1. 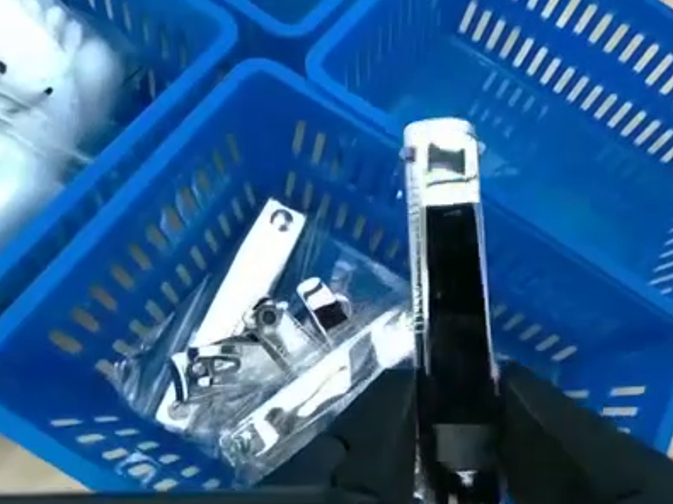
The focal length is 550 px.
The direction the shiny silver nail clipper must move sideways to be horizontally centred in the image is left.
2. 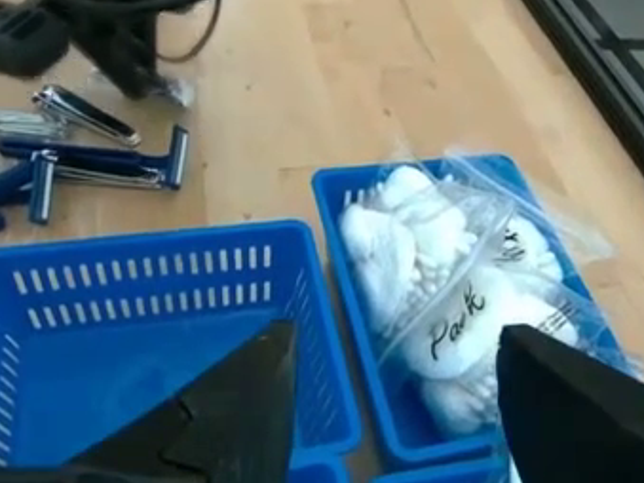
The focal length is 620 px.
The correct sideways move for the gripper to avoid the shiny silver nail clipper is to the right.
